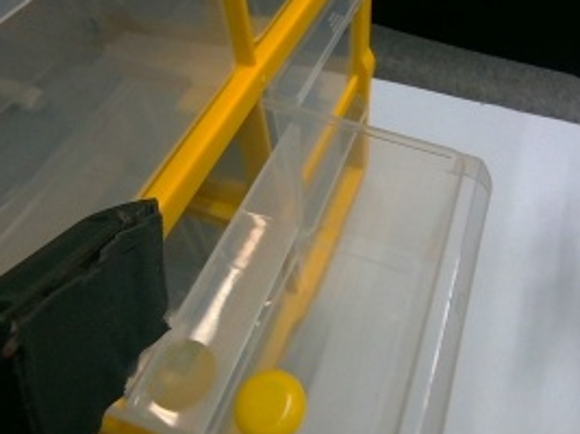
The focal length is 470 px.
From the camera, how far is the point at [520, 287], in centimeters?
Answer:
34.1cm
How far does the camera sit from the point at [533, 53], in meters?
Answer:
1.202m
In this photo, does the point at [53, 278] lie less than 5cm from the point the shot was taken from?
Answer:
no
